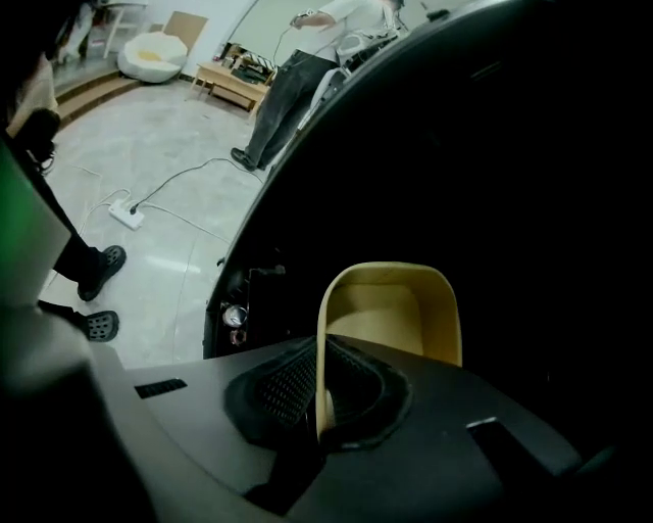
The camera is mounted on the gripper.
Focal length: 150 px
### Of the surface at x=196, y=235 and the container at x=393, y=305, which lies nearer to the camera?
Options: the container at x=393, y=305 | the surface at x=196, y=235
the container at x=393, y=305

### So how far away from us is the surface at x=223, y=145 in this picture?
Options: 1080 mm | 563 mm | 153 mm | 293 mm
1080 mm

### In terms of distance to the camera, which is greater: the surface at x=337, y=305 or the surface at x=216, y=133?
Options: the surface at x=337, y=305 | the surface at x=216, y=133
the surface at x=216, y=133

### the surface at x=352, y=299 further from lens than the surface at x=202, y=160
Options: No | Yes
No

